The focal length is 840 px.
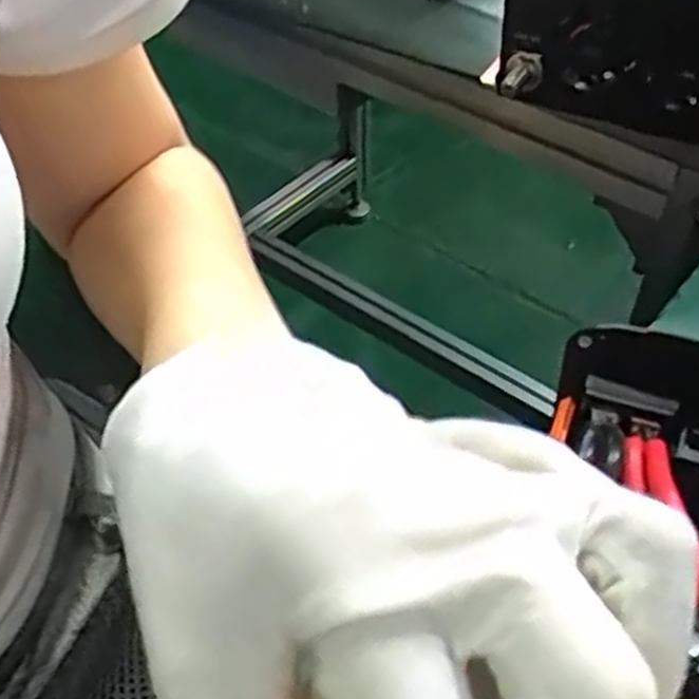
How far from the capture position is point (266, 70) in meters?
0.794

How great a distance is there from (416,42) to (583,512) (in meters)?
0.394

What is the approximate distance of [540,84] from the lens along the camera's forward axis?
1.265 ft

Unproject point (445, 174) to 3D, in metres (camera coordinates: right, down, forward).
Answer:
(0.158, -0.287, 1.390)

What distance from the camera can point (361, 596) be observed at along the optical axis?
0.120 meters

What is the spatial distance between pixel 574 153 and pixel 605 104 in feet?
0.182

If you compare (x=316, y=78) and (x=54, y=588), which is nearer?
(x=54, y=588)

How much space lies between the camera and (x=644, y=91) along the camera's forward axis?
14.43 inches

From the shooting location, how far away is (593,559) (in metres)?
0.129

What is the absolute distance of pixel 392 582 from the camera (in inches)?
4.76

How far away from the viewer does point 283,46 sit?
75.0 centimetres

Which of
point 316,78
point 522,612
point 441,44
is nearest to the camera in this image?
point 522,612

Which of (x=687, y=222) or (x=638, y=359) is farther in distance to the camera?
(x=687, y=222)

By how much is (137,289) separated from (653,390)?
0.181 metres

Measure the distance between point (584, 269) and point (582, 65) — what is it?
2.992 ft

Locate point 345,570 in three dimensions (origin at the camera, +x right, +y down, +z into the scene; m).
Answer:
(0.000, 0.032, 0.121)

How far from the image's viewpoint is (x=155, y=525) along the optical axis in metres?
0.156

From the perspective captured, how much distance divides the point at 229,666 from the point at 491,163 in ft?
4.103

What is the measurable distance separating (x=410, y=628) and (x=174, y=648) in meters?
0.050

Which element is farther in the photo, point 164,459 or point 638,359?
point 638,359

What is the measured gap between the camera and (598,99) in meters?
0.381

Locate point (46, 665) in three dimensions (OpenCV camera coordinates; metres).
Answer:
(-0.112, 0.117, 0.314)

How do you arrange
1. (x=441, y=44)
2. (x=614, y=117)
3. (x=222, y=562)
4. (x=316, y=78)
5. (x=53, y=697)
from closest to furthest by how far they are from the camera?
1. (x=222, y=562)
2. (x=53, y=697)
3. (x=614, y=117)
4. (x=441, y=44)
5. (x=316, y=78)
